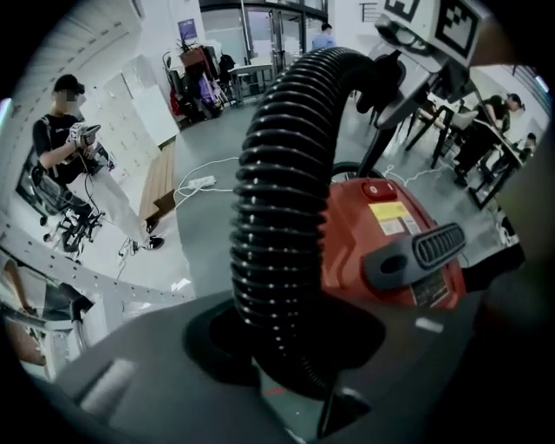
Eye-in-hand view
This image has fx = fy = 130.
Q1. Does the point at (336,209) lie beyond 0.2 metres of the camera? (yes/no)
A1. No.

